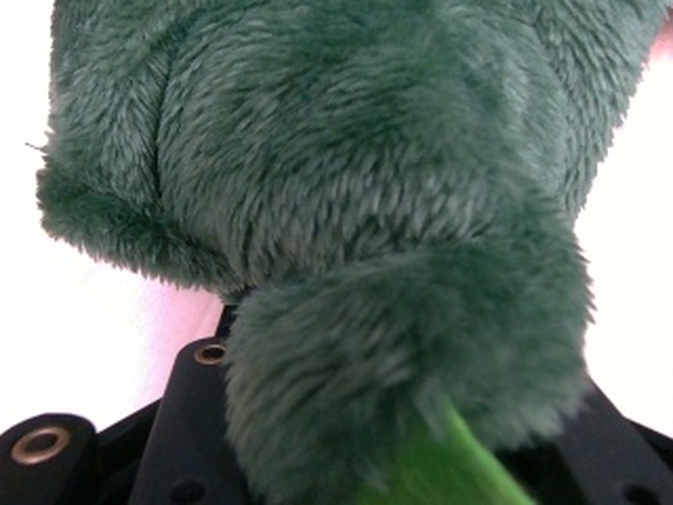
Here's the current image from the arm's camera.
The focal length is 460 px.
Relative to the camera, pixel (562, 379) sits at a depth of 6.7 cm.
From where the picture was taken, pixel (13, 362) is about 18.9 cm away.
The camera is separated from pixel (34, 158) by 21.2 cm.
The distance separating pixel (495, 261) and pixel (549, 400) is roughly 2.1 cm.
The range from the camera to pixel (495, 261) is 6.6 cm.
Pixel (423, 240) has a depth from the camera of 6.7 cm.
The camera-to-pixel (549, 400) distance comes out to 6.6 cm.
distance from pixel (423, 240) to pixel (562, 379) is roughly 2.8 cm
